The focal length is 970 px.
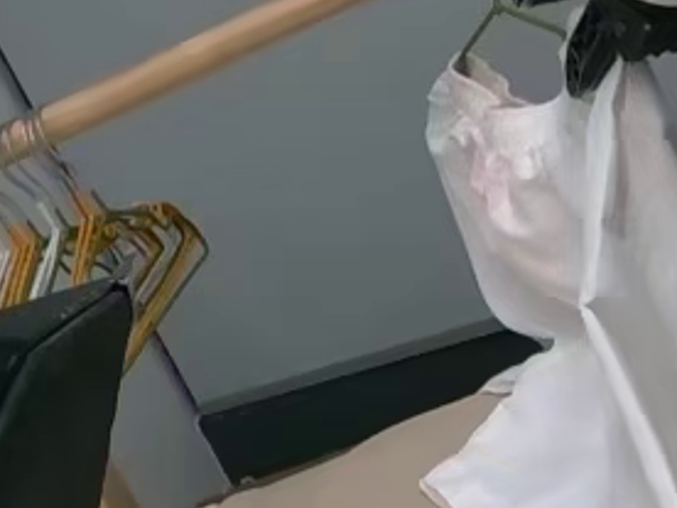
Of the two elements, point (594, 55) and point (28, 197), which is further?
point (28, 197)

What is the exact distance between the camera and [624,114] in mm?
484

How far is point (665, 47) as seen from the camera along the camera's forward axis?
1.533ft

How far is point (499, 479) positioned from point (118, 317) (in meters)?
0.503

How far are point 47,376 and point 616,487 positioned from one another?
45.6cm

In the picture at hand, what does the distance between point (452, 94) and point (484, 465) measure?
228mm

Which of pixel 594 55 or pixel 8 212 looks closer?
pixel 594 55

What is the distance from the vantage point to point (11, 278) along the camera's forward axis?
0.685 meters

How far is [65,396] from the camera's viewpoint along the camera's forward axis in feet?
0.274

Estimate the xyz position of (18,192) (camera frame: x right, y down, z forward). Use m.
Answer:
(-0.230, -0.044, 0.703)

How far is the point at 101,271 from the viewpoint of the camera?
763 millimetres

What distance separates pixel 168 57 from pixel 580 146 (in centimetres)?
31.0

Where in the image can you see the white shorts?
[585, 332]

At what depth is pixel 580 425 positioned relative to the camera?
55.1cm

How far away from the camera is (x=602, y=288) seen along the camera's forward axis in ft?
1.505

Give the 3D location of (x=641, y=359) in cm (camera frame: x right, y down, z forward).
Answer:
(14.7, 5.1, 46.7)

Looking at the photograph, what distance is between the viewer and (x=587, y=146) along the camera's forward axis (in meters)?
0.500
